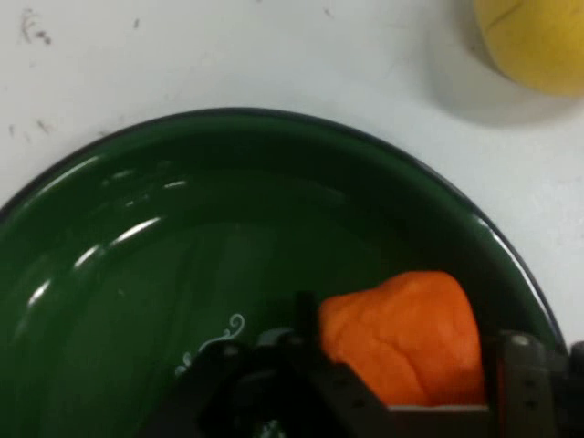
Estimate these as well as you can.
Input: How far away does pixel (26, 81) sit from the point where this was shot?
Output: 23.4 cm
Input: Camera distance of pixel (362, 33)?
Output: 23.3 cm
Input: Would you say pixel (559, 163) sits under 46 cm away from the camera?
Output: yes
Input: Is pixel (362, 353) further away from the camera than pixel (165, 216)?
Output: no
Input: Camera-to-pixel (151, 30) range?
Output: 23.6 cm
